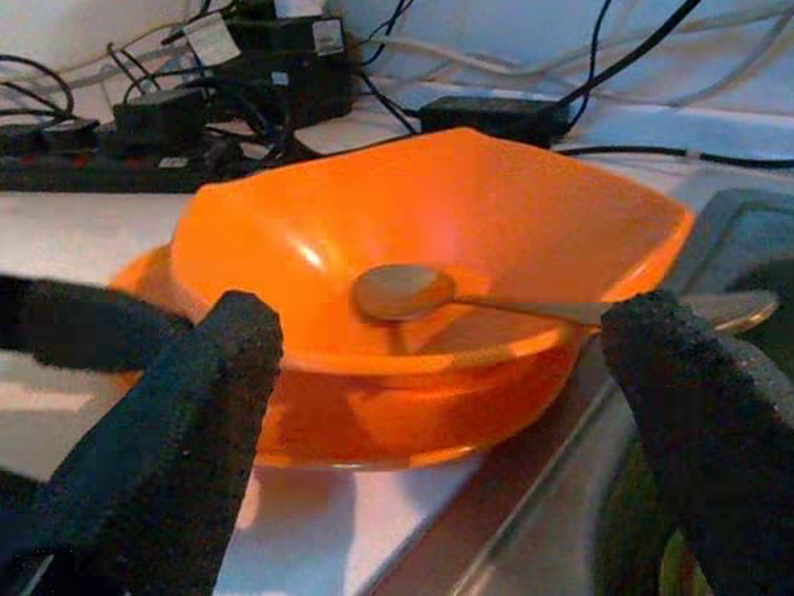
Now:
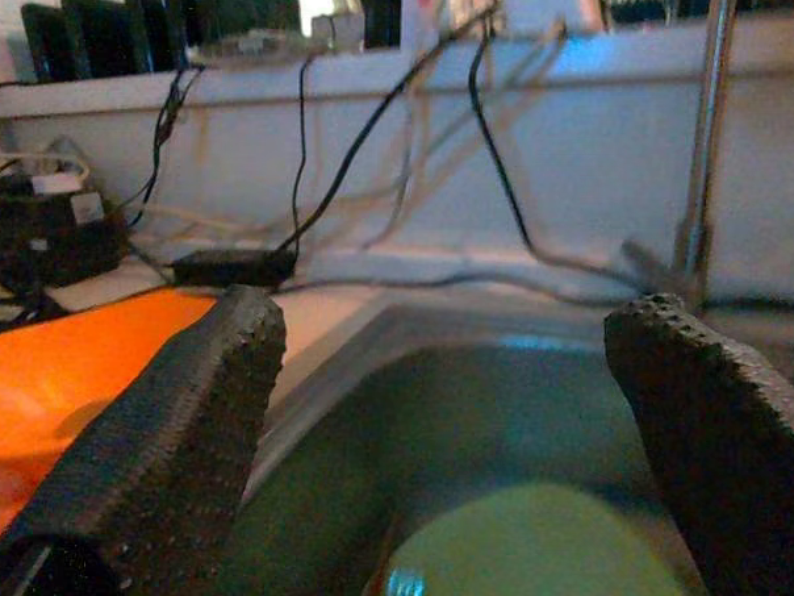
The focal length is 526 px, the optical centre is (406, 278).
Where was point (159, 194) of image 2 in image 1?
[407, 25]
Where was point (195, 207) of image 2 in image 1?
[446, 41]
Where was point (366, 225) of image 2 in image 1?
[689, 73]
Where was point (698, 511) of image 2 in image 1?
on the gripper
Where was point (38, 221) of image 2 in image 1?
[280, 50]
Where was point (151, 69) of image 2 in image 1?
out of view
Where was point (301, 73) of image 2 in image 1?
out of view
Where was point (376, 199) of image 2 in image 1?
[722, 32]
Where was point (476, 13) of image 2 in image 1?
out of view
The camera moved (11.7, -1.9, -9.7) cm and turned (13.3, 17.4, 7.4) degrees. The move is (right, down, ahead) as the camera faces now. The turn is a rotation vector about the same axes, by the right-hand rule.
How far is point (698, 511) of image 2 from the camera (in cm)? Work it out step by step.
Match in image 1: it moves with the camera, so can't triangulate
Depth by eye: about 7.6 cm
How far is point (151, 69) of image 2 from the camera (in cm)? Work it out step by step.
Match in image 1: out of view, so can't triangulate
Depth by eye: about 68.2 cm
